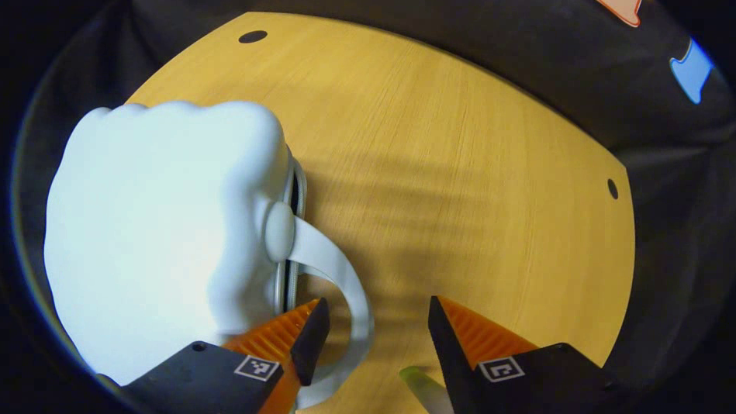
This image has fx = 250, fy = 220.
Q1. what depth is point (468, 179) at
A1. It's roughly 26.1 cm from the lens.

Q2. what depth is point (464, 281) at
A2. It's roughly 22.7 cm from the lens.

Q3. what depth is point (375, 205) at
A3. It's roughly 23.7 cm from the lens.

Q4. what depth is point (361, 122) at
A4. It's roughly 26.2 cm from the lens.

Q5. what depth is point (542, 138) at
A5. It's roughly 30.8 cm from the lens.

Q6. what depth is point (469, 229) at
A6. It's roughly 24.4 cm from the lens.

